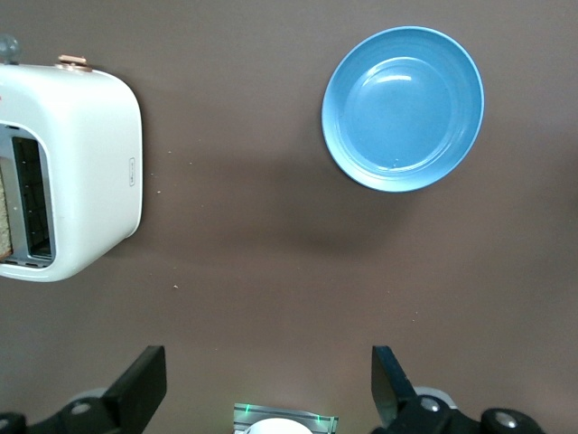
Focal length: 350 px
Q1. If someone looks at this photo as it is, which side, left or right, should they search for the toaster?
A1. Left

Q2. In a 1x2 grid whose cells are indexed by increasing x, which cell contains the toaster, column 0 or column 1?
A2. Column 0

